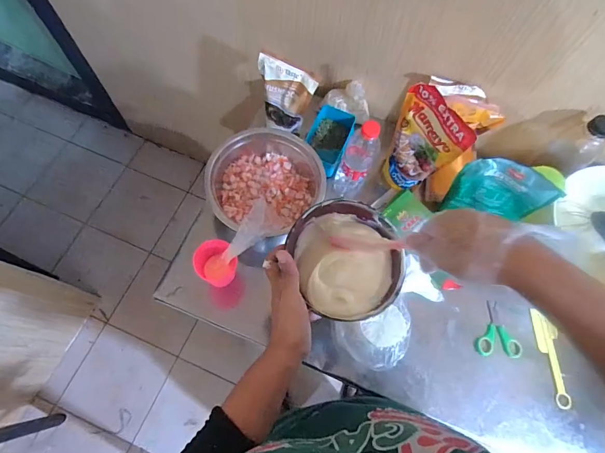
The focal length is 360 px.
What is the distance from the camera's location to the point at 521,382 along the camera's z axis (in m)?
0.696

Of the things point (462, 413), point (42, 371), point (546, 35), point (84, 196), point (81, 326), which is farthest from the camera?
point (84, 196)

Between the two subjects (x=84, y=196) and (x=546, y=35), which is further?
(x=84, y=196)

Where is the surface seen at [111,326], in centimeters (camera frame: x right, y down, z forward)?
(-71.4, 37.6, 136.1)

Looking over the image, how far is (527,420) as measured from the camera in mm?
672

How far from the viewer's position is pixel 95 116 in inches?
66.00

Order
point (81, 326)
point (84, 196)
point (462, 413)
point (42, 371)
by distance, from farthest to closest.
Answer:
point (84, 196) → point (81, 326) → point (42, 371) → point (462, 413)

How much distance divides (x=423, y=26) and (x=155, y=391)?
1.365 metres

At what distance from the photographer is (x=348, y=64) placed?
0.821 meters

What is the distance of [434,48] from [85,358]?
4.769ft

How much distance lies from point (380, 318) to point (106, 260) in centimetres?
118.2

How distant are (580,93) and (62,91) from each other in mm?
1896

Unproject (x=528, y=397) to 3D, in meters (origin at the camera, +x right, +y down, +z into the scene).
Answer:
(0.426, 0.322, 0.686)

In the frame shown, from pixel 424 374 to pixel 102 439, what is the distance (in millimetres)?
1128

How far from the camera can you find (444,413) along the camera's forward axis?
26.38 inches

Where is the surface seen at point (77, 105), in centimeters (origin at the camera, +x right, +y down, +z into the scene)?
(-103.2, -55.2, 166.5)

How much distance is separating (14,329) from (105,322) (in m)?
0.327

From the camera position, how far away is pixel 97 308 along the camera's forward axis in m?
1.364

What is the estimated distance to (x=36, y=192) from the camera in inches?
63.68

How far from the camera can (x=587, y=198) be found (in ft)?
2.526

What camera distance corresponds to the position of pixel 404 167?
76.6 cm

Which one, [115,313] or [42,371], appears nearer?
[42,371]

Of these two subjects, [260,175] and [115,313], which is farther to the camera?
[115,313]
